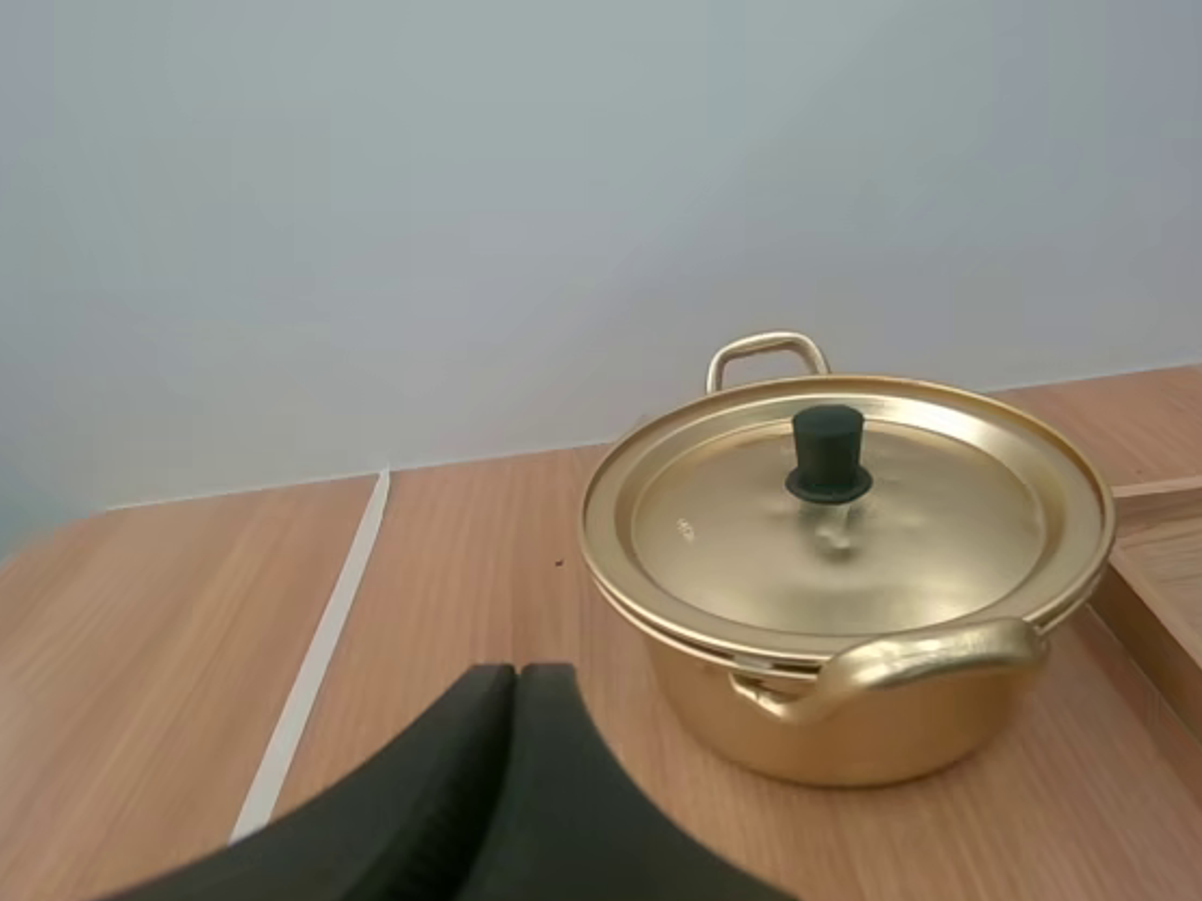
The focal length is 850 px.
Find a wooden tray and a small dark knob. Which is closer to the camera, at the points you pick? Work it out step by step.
Wooden tray: at (1200, 584), depth ≈ 31.3 cm
Small dark knob: at (831, 476), depth ≈ 27.2 cm
Comparison: 27.2 < 31.3
Closer: small dark knob
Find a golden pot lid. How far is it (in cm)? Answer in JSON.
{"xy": [792, 519], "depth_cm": 26.9}
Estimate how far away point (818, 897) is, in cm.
23.9
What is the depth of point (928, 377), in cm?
48.1
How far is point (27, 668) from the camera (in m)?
0.38
